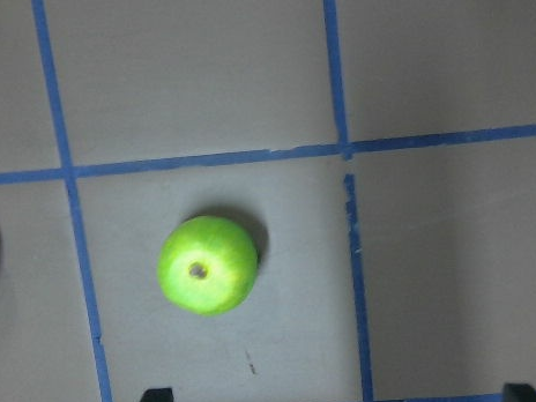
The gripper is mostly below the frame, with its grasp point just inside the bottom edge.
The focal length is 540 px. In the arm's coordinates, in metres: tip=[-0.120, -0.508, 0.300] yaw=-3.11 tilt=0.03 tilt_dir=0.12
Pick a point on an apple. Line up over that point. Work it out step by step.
Apple: at (206, 267)
Where the gripper would land: (319, 230)
Offset right in the image: about -0.087 m
Offset up in the image: about -0.015 m
Image right, in the arm's axes = (cos(yaw), sin(yaw)) = (cos(-3.11), sin(-3.11)) = (-1.000, -0.032)
Image up, in the arm's axes = (-sin(yaw), cos(yaw)) = (0.032, -1.000)
Move = offset right * image right + offset up * image up = -0.087 * (-1.000, -0.032) + (-0.015) * (0.032, -1.000) = (0.087, 0.018) m
Goal = tip + move = (-0.120, -0.508) + (0.087, 0.018) = (-0.033, -0.490) m
Length of the move = sqrt(0.087^2 + 0.018^2) = 0.089 m
Lined up before the move (within 0.02 m)? 0.089 >= 0.02, so no
